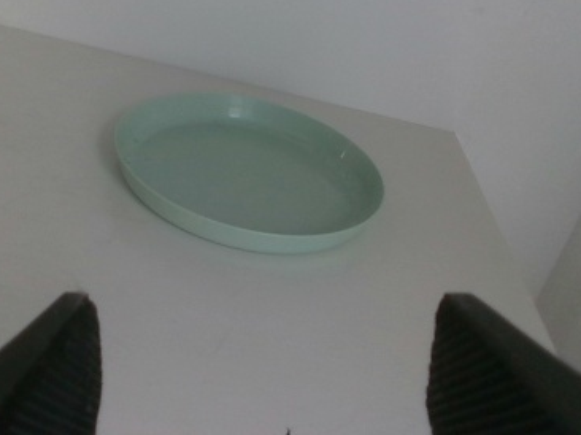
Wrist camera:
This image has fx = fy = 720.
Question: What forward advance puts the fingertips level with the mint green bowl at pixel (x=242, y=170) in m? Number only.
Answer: 0.374

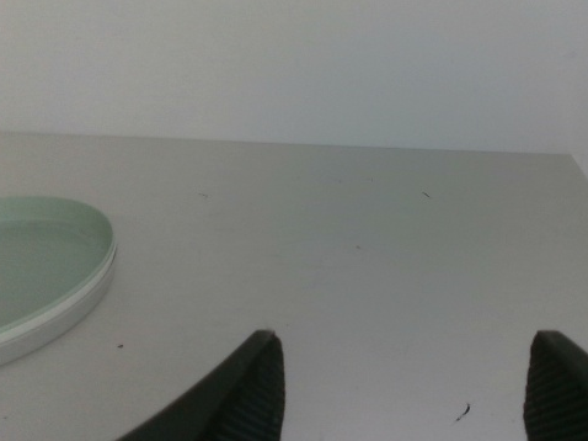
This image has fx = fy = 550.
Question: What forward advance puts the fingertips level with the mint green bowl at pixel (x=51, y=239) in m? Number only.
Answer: 0.311

